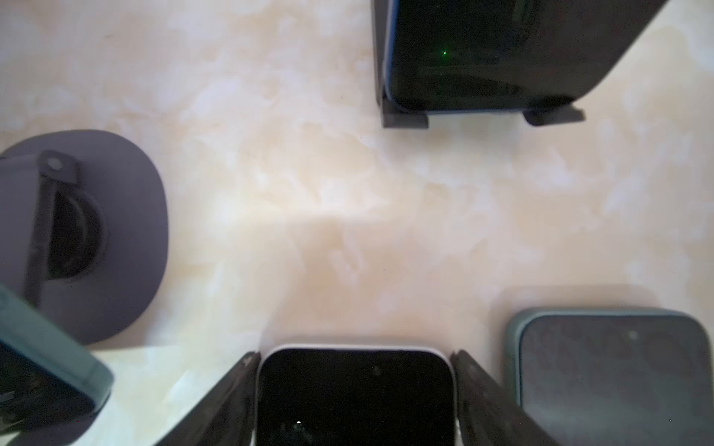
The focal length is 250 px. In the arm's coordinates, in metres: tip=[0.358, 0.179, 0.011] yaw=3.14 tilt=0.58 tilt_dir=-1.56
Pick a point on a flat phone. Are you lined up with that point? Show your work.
Flat phone: at (354, 397)
Going straight down, the gripper lands at: (352, 366)
Offset right in the picture ≈ 0.001 m
Offset up in the picture ≈ -0.009 m
Picture right, in the arm's axes = (cos(yaw), sin(yaw)) = (cos(3.14), sin(3.14)) = (-1.000, 0.002)
Picture up, in the arm's axes = (-sin(yaw), cos(yaw)) = (-0.002, -1.000)
Move = offset right · picture right + offset up · picture up = 0.001 · (-1.000, 0.002) + (-0.009) · (-0.002, -1.000) = (-0.001, 0.009) m
Goal = tip + move = (0.358, 0.179) + (-0.001, 0.009) = (0.357, 0.188) m
Distance to move = √((-0.001)² + 0.009²) = 0.009 m
Lined up (within 0.02 m)? 0.009 < 0.02, so yes
